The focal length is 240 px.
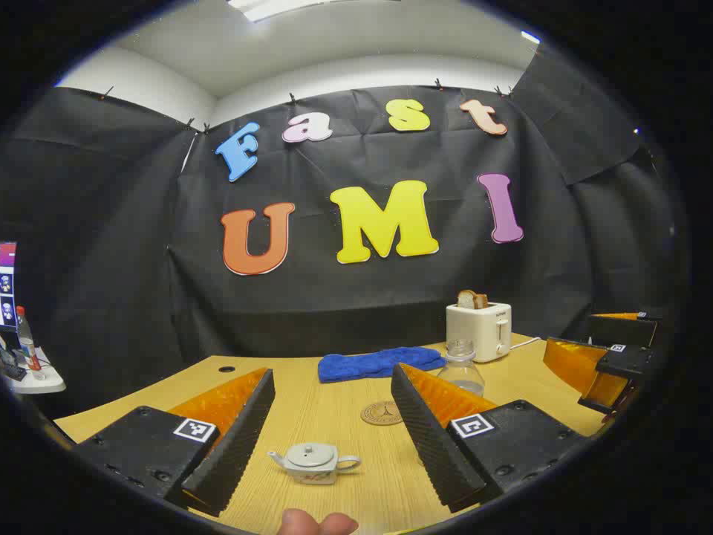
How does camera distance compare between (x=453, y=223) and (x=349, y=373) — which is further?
(x=453, y=223)

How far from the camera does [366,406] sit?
39.9cm

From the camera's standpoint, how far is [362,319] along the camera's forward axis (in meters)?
0.742

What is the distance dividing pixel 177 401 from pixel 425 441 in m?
0.570

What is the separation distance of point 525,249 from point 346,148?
809mm

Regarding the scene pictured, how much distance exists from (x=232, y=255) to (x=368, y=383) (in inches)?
27.38

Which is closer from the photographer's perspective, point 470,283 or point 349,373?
point 349,373

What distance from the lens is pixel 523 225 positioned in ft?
2.330

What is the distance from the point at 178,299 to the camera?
76.7 cm

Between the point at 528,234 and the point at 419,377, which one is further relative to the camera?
the point at 528,234

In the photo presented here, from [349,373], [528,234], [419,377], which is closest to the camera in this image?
[419,377]

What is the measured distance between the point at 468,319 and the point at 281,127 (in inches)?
45.37

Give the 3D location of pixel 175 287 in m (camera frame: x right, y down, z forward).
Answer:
(-0.743, 0.094, 0.771)

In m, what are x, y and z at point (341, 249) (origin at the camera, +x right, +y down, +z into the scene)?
(-0.050, -0.069, 0.789)

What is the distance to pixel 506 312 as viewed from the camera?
483 mm

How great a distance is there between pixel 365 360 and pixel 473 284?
0.447m

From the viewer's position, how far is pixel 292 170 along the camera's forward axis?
869mm

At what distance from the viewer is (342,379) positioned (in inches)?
21.06

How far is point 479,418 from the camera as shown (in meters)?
0.065

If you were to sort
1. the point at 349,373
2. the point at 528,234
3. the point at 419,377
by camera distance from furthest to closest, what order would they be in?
the point at 528,234
the point at 349,373
the point at 419,377

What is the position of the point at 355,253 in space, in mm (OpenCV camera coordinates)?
(-3, -54, 783)

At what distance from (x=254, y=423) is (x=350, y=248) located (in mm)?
721

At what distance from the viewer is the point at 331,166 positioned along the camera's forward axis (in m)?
0.846
